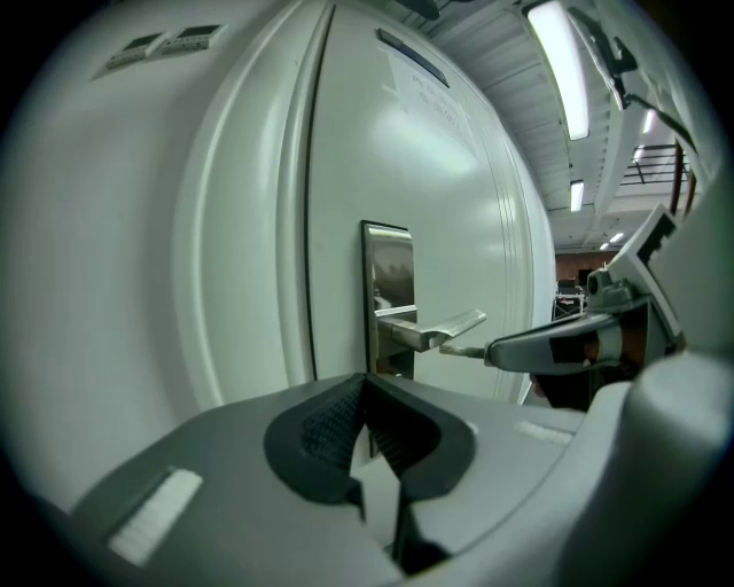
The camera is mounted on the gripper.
How far back from the lens is the plate seen at [388, 264] (mm)? No need to be exact. Return JSON.
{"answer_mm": 188}

Compared with point [368, 338], is point [246, 372] farther from the camera? Return JSON.
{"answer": false}

Which is the closer of the two, point [405, 135] or point [274, 188]? Return JSON.
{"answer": "point [274, 188]"}

